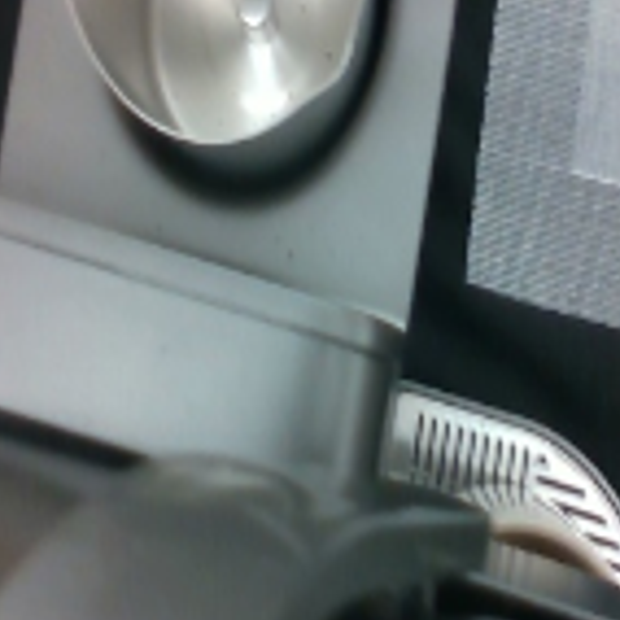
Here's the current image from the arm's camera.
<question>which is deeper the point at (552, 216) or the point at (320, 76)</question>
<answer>The point at (552, 216)</answer>
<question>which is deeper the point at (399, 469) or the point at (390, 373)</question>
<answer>The point at (399, 469)</answer>
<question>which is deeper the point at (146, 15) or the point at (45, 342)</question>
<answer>The point at (146, 15)</answer>
